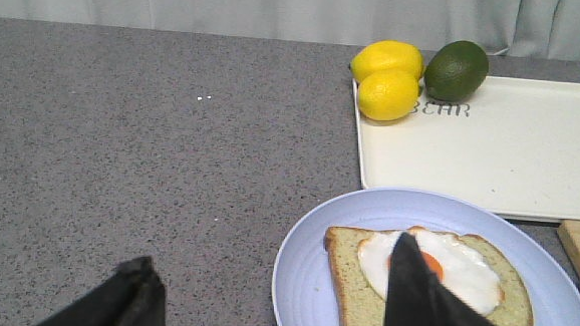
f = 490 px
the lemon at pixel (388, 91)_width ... 6.7 cm
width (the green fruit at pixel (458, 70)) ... 8.0 cm
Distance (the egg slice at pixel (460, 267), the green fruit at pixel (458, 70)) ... 29.0 cm
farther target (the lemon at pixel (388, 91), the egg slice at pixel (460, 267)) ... the lemon
